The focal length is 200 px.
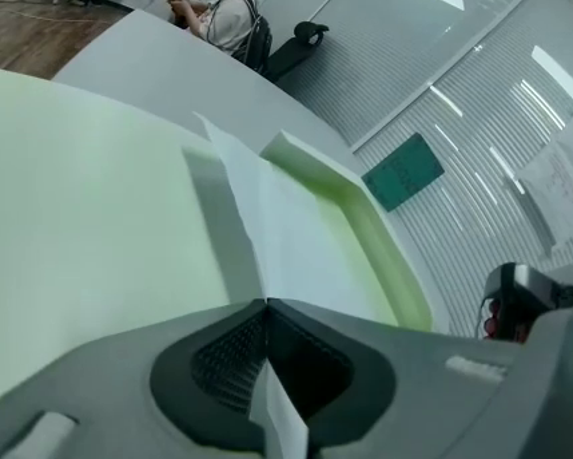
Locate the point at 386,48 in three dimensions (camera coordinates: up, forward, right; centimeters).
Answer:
(95.2, 78.4, 57.4)

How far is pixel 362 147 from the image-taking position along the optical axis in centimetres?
93.1

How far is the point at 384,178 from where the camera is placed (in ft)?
2.182

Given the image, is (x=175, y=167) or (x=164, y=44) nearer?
(x=175, y=167)

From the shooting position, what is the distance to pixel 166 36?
11.44 inches

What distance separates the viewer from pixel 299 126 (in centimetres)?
52.9

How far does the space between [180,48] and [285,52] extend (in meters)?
1.123

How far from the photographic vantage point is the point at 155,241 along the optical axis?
0.119m

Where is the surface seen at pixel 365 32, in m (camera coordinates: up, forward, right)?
(1.149, 0.838, 0.507)

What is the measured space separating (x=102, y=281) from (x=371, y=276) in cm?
32.2

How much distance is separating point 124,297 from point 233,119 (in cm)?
29.6

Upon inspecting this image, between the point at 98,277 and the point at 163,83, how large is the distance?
0.274m

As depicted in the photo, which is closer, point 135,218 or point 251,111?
point 135,218

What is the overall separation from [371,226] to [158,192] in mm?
308

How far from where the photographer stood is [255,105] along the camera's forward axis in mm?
401

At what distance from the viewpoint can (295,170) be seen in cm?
27.5

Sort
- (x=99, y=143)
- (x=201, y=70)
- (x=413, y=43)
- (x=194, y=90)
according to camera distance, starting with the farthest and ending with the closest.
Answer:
1. (x=413, y=43)
2. (x=201, y=70)
3. (x=194, y=90)
4. (x=99, y=143)

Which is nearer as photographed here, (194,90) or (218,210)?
(218,210)

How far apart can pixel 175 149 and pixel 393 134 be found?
3.224 feet

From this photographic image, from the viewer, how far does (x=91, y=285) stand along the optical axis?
0.080 metres

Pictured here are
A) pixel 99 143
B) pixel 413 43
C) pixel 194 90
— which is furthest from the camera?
pixel 413 43

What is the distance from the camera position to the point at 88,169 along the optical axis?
0.099 meters

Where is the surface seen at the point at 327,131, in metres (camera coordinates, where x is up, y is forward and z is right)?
(0.411, 0.790, 0.183)
